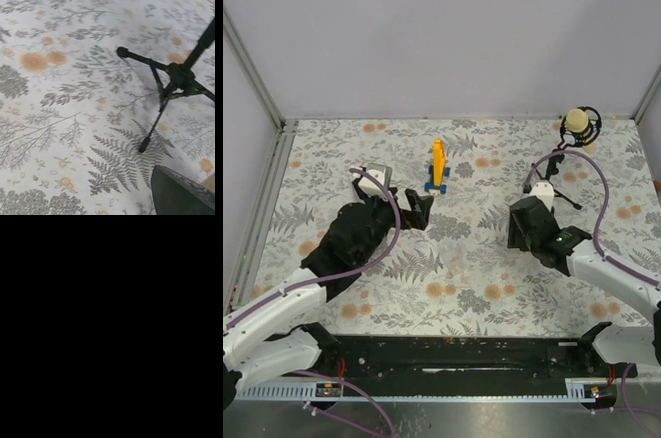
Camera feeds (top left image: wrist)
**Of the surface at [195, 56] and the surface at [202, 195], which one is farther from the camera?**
The surface at [195, 56].

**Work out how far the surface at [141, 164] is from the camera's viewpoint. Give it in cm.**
47.7 centimeters.

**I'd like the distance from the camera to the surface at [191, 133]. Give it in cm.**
54.6 centimeters.

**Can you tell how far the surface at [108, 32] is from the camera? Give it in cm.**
63.3 centimeters.

